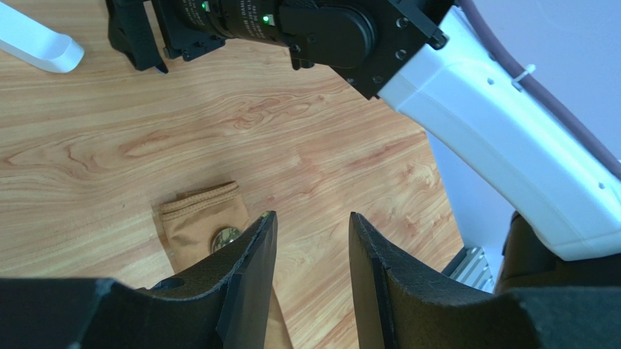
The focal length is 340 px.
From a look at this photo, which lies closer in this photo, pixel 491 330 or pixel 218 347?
pixel 491 330

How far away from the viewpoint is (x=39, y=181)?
0.276m

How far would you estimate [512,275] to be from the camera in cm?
25.8

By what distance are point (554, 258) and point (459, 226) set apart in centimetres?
55.0

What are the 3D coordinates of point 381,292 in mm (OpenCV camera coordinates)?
(17, 28, 78)

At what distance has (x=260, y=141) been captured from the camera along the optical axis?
1.395 feet

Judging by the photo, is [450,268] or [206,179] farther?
[450,268]

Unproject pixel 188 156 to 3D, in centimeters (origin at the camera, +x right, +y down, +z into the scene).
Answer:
(-13.1, -1.9, 36.1)

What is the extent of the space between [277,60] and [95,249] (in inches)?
12.50

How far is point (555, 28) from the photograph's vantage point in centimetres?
54.3

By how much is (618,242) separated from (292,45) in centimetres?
23.5

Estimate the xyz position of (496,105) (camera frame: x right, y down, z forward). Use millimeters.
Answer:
(107, -40, 191)

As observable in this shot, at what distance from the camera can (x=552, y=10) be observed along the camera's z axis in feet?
1.762

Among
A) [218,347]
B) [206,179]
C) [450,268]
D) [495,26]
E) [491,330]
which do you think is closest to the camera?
[491,330]

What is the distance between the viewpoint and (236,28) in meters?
0.240

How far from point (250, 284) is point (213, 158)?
1.026ft

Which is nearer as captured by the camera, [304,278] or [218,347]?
[218,347]

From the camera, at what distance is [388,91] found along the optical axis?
209mm

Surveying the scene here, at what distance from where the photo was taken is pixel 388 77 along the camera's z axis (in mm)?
202

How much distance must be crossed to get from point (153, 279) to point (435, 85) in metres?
0.294

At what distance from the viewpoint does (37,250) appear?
26.7 cm

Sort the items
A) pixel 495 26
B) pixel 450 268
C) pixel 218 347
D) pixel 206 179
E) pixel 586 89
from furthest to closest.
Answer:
pixel 450 268 → pixel 495 26 → pixel 586 89 → pixel 206 179 → pixel 218 347

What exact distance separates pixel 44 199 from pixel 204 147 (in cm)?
15.0
